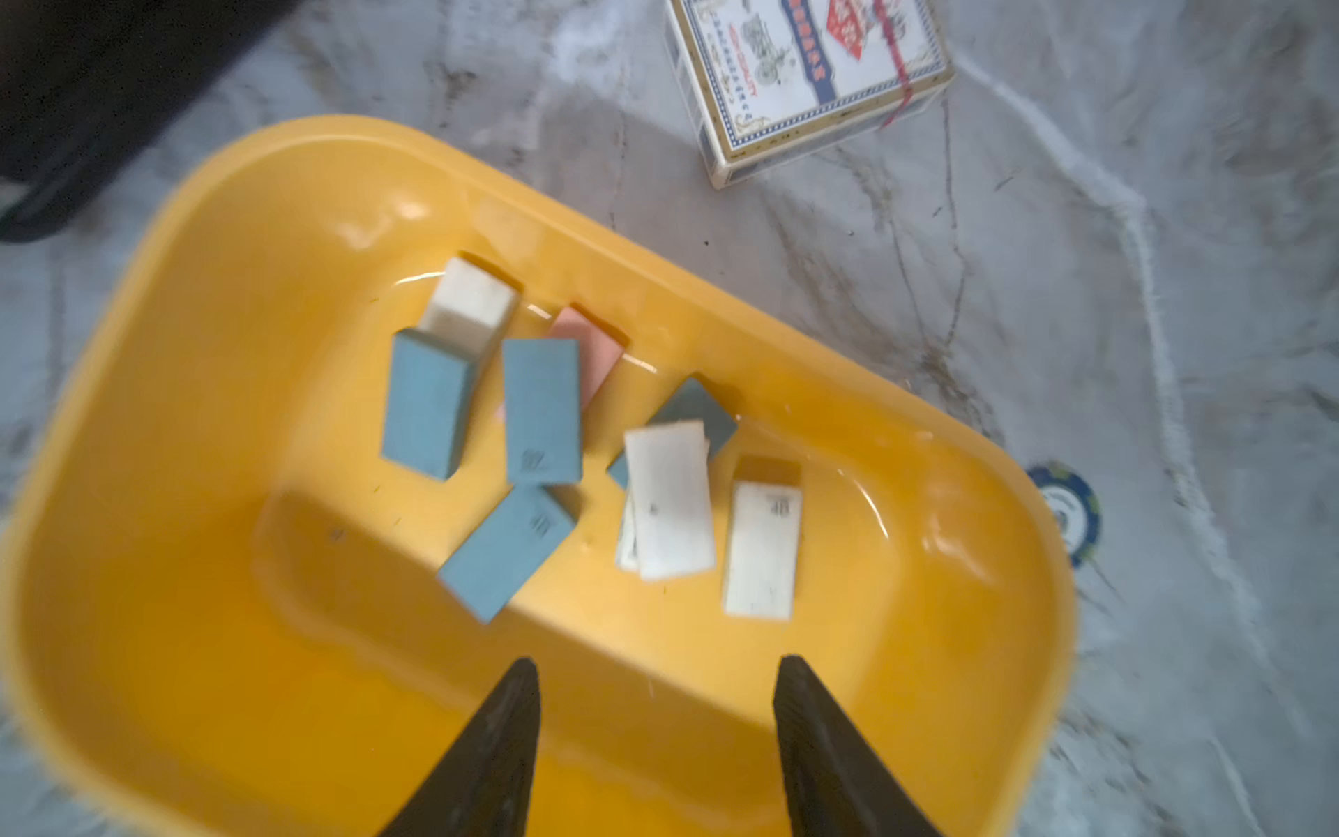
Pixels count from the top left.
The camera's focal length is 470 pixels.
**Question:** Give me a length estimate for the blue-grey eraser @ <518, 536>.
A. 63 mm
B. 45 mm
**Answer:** B

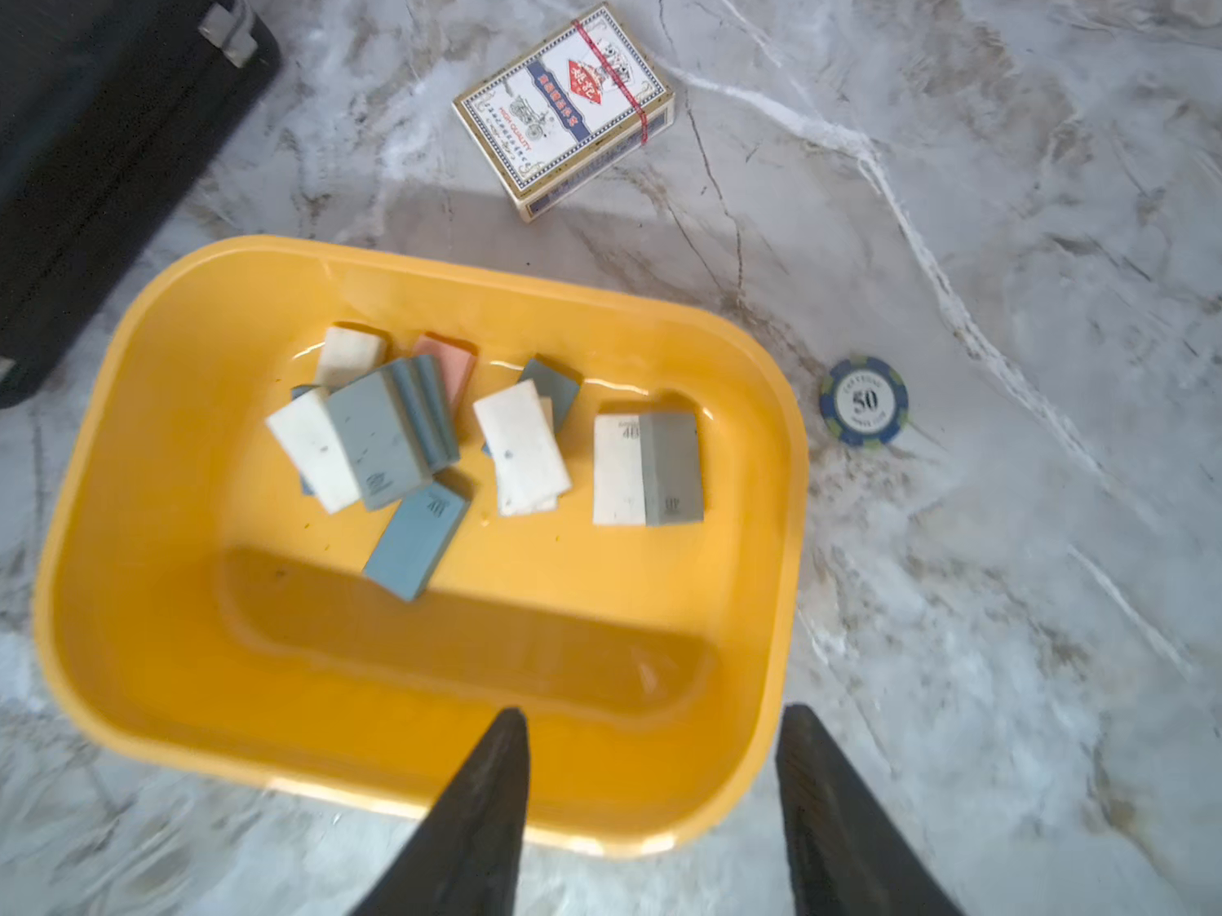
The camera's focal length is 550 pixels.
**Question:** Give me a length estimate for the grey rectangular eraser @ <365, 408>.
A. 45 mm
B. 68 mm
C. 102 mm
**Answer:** A

